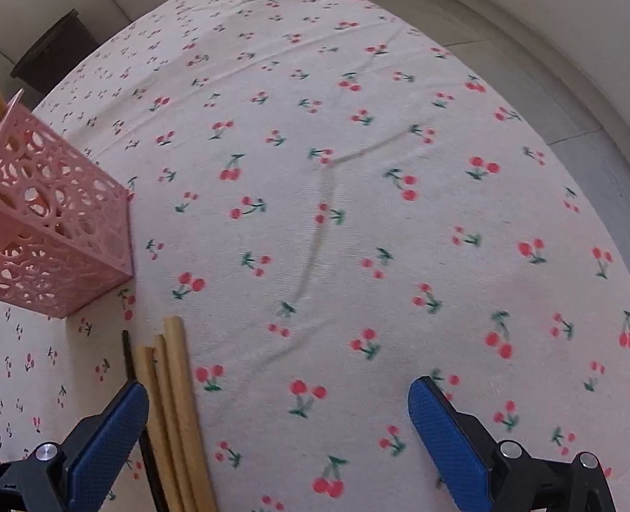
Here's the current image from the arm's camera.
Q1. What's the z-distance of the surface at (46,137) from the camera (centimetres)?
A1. 11.2 centimetres

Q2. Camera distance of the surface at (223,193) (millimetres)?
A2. 159 millimetres

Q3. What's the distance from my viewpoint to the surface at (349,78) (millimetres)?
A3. 172 millimetres

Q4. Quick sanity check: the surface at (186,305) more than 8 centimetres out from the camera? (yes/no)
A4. yes

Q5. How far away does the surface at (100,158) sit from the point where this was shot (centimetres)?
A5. 20.0 centimetres

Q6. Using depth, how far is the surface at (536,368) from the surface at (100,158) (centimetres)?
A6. 29.6 centimetres

